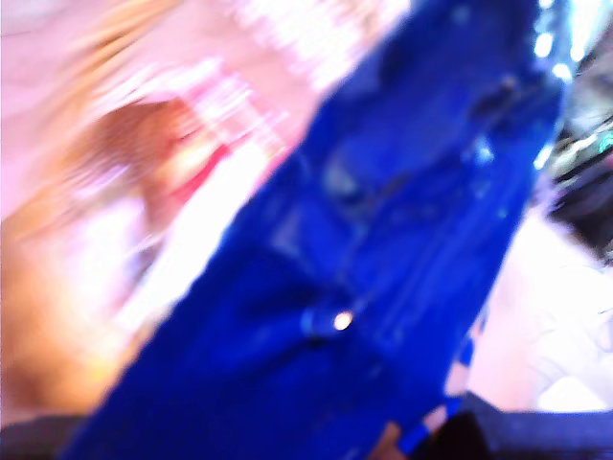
Is the spot at pixel x=492, y=374 nearer the camera than the spot at pixel x=28, y=131, or is it the reverse?
=> The spot at pixel x=28, y=131 is in front.
Is the spot at pixel x=504, y=352 nearer the camera than the spot at pixel x=459, y=424, or is it the reverse?
=> The spot at pixel x=459, y=424 is in front.
Is the spot at pixel x=461, y=422 nearer the camera than the spot at pixel x=62, y=13, or is it the reverse?
=> The spot at pixel x=461, y=422 is in front.
How far from the camera would you say the spot at pixel x=298, y=47 is?
=> 654 millimetres or so.
